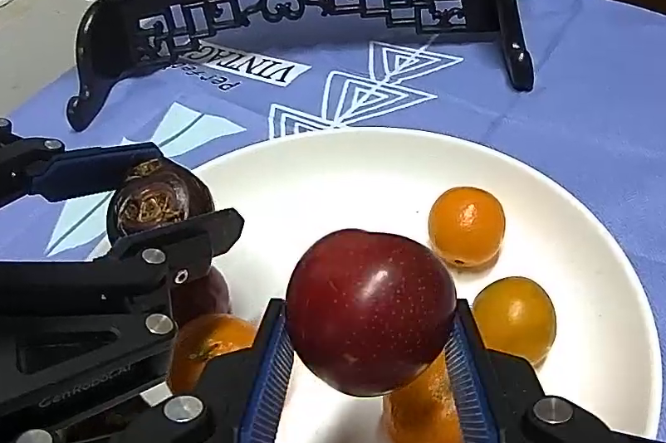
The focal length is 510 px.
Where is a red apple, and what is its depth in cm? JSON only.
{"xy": [372, 311], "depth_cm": 9.9}
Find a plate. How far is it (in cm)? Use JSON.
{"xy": [575, 234], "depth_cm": 21.6}
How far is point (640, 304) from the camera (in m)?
0.18
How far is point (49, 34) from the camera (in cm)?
110.3
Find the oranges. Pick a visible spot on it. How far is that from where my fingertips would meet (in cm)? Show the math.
Where the fingertips would meet: at (375, 324), depth ≈ 12.9 cm
Oranges: at (467, 228), depth ≈ 22.1 cm
Forward = object depth - fingertip depth = 22.1 - 12.9 = 9.2 cm
Right of the fingertips ≈ 4.1 cm
Down from the fingertips ≈ -1.7 cm
Straight-line distance = √(forward² + right² + down²) = √(9.2² + 4.1² + (-1.7)²) = 10.2 cm
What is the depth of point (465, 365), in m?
0.10
